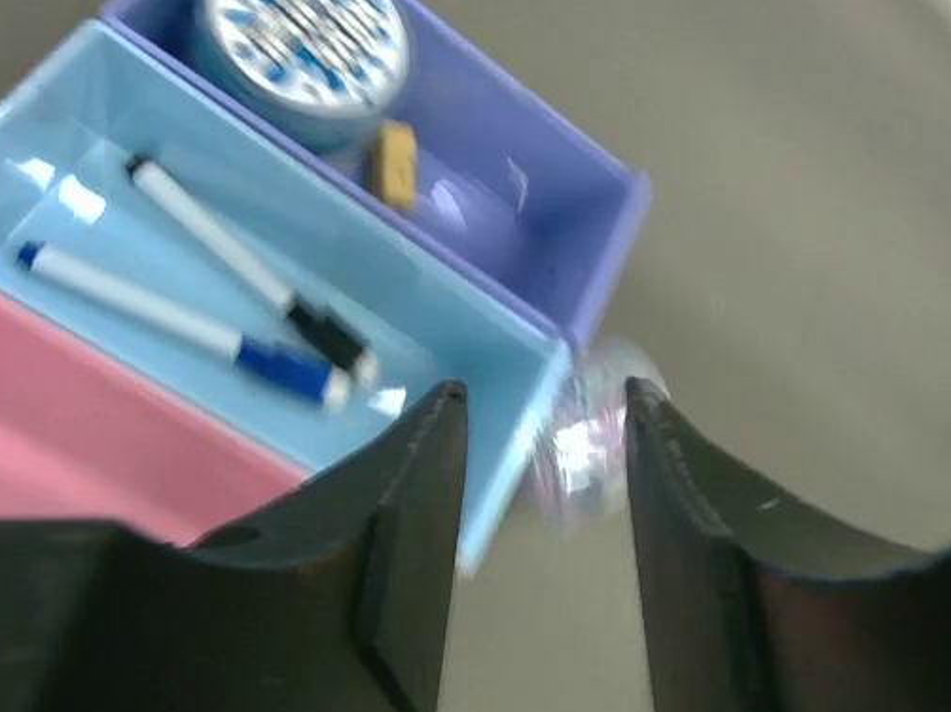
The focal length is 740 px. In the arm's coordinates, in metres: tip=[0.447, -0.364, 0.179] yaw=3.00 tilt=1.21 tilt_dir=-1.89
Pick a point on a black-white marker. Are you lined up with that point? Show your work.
Black-white marker: at (321, 328)
Spot straight below the gripper: (382, 457)
Offset right in the picture: about -0.029 m
Offset up in the picture: about 0.044 m
Picture right, in the arm's axes = (cos(yaw), sin(yaw)) = (cos(3.00), sin(3.00)) = (-0.990, 0.141)
Picture up, in the arm's axes = (-sin(yaw), cos(yaw)) = (-0.141, -0.990)
Move = offset right * picture right + offset up * picture up = -0.029 * (-0.990, 0.141) + 0.044 * (-0.141, -0.990) = (0.023, -0.048) m
Goal = tip + move = (0.447, -0.364) + (0.023, -0.048) = (0.470, -0.412) m
Distance to move = sqrt(0.023^2 + (-0.048)^2) = 0.053 m
Lined up (within 0.02 m)? 0.053 >= 0.02, so no
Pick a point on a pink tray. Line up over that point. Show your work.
Pink tray: at (42, 428)
Spot straight below the gripper: (382, 457)
Offset right in the picture: about -0.110 m
Offset up in the picture: about 0.005 m
Picture right, in the arm's axes = (cos(yaw), sin(yaw)) = (cos(3.00), sin(3.00)) = (-0.990, 0.141)
Picture up, in the arm's axes = (-sin(yaw), cos(yaw)) = (-0.141, -0.990)
Move = offset right * picture right + offset up * picture up = -0.110 * (-0.990, 0.141) + 0.005 * (-0.141, -0.990) = (0.108, -0.020) m
Goal = tip + move = (0.447, -0.364) + (0.108, -0.020) = (0.555, -0.384) m
Distance to move = sqrt(0.108^2 + (-0.020)^2) = 0.110 m
Lined up already (within 0.02 m)? 0.110 >= 0.02, so no
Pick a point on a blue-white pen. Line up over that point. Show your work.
Blue-white pen: at (283, 366)
Spot straight below the gripper: (382, 457)
Offset right in the picture: about -0.040 m
Offset up in the picture: about 0.029 m
Picture right, in the arm's axes = (cos(yaw), sin(yaw)) = (cos(3.00), sin(3.00)) = (-0.990, 0.141)
Picture up, in the arm's axes = (-sin(yaw), cos(yaw)) = (-0.141, -0.990)
Move = offset right * picture right + offset up * picture up = -0.040 * (-0.990, 0.141) + 0.029 * (-0.141, -0.990) = (0.036, -0.034) m
Goal = tip + move = (0.447, -0.364) + (0.036, -0.034) = (0.483, -0.398) m
Distance to move = sqrt(0.036^2 + (-0.034)^2) = 0.050 m
Lined up already (within 0.02 m)? 0.050 >= 0.02, so no
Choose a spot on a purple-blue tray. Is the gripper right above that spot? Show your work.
Purple-blue tray: at (525, 207)
Spot straight below the gripper: (382, 457)
Offset right in the picture: about 0.052 m
Offset up in the picture: about 0.107 m
Picture right, in the arm's axes = (cos(yaw), sin(yaw)) = (cos(3.00), sin(3.00)) = (-0.990, 0.141)
Picture up, in the arm's axes = (-sin(yaw), cos(yaw)) = (-0.141, -0.990)
Move = offset right * picture right + offset up * picture up = 0.052 * (-0.990, 0.141) + 0.107 * (-0.141, -0.990) = (-0.067, -0.099) m
Goal = tip + move = (0.447, -0.364) + (-0.067, -0.099) = (0.380, -0.463) m
Distance to move = sqrt((-0.067)^2 + (-0.099)^2) = 0.120 m
Lined up (within 0.02 m)? 0.120 >= 0.02, so no
